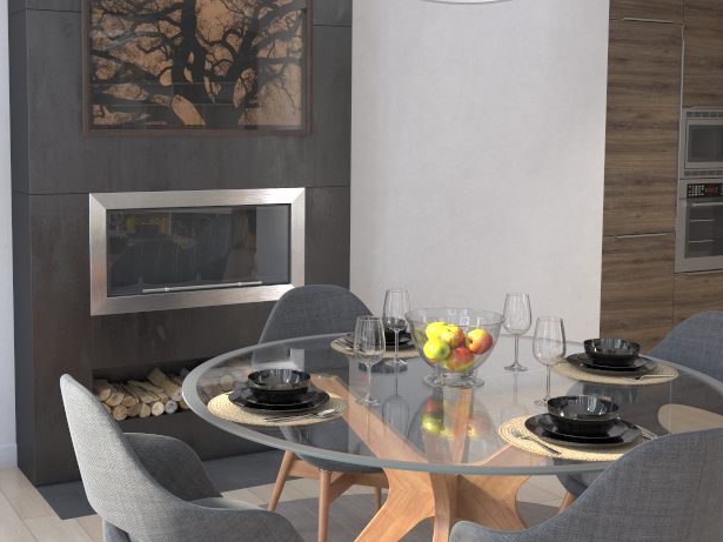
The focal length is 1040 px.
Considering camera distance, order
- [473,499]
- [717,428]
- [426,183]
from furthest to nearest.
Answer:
[426,183] → [473,499] → [717,428]

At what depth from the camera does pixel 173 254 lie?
4446 mm

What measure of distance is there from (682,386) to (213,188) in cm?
227

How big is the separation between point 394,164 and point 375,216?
11.4 inches

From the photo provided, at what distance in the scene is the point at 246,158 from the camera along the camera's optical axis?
4.56 metres

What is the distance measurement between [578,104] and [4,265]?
3310 millimetres

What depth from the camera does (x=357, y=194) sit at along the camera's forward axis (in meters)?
5.26

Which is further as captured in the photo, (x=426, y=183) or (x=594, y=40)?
(x=594, y=40)

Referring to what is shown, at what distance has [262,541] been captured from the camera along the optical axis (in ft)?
7.77

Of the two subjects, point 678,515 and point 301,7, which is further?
point 301,7

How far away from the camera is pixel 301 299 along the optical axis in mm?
3828

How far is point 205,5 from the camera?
435cm

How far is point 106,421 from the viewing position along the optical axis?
2274 mm

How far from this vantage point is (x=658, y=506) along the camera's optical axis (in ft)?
6.91

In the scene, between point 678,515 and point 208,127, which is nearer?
point 678,515

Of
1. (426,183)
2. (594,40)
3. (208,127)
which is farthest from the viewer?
(594,40)

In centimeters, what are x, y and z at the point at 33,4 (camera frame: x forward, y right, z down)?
(399, -129, -105)

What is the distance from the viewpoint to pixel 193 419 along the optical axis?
4583 millimetres

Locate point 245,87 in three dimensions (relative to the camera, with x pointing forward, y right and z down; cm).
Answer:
(450, -51, -80)

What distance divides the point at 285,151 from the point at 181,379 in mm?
1138

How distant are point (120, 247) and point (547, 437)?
2458 millimetres

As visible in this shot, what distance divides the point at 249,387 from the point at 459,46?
10.8 feet

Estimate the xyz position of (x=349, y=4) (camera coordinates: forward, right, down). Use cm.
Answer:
(474, -5, -123)
